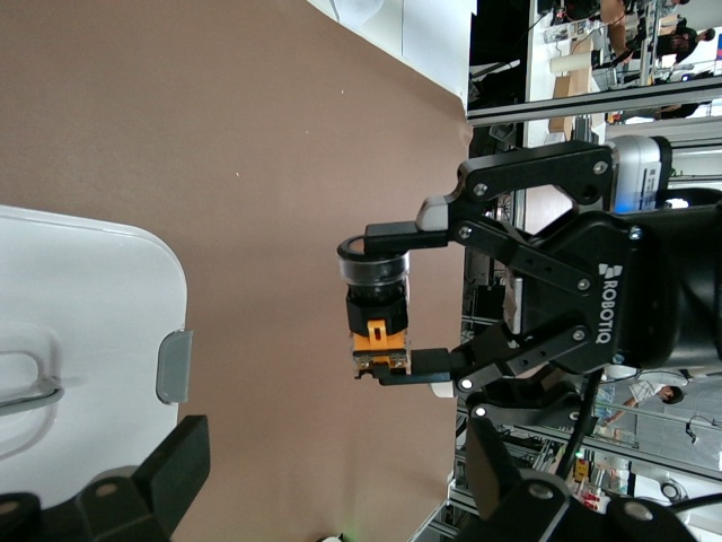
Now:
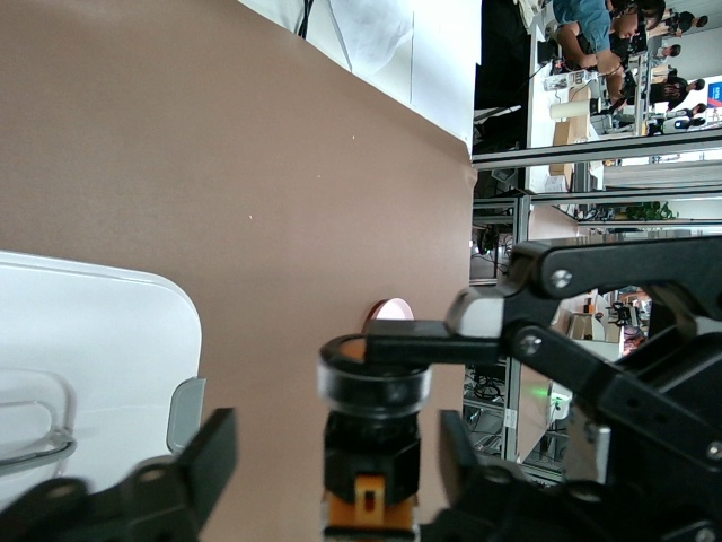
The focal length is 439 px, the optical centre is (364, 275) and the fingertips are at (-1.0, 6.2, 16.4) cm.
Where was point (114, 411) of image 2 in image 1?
[101, 361]
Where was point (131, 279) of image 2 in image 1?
[113, 231]
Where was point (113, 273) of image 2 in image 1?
[92, 225]
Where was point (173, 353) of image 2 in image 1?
[158, 305]
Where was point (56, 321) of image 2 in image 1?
[37, 272]
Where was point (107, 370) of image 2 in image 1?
[92, 321]
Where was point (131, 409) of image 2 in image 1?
[118, 358]
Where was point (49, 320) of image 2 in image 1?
[28, 271]
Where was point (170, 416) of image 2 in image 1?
[159, 365]
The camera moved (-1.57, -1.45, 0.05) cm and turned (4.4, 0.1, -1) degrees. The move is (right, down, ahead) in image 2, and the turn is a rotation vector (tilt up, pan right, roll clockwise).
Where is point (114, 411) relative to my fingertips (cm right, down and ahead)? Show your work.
Match in image 1: (101, 361)
Lens distortion: small
Corrected for the turn = (101, 361) rotated by (-4.4, -0.1, 1) degrees = (93, 392)
Shift in x = 93 - 114 = -21 px
Pixels from centre = 93 - 364 = -271 px
Depth = (focal length * move right - pixels from centre * move ahead) / shift = (439 * (-1.57) - (-271) * 0.05) / (-21) = (-689.23 - (-13.55)) / (-21) = -675.68 / (-21) = 32.2 cm
Right of the camera: about -18.6 cm
Down from the camera: about 10.0 cm
Offset = (right, down, depth) - fingertips = (-18.6, 10.0, 32.2) - (-1.0, 6.2, 16.4) = (-17.6, 3.8, 15.8) cm
Between the fingers? no
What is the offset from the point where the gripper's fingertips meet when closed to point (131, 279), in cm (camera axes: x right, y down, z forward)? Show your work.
Match in image 1: (113, 231)
Lens distortion: small
Corrected for the turn = (113, 231) rotated by (-4.4, -0.1, 1) degrees = (114, 260)
Shift in y = 260 - 279 = -19 px
Pixels from centre = 260 - 275 = -15 px
Depth = (focal length * move down - pixels from centre * move ahead) / shift = (439 * (-1.45) - (-15) * 0.05) / (-19) = (-636.55 - (-0.75)) / (-19) = -635.8 / (-19) = 33.5 cm
Right of the camera: about -18.0 cm
Down from the camera: about 0.3 cm
Offset = (right, down, depth) - fingertips = (-18.0, 0.3, 33.5) - (-1.0, 6.2, 16.4) = (-17.0, -5.9, 17.1) cm
Between the fingers? no
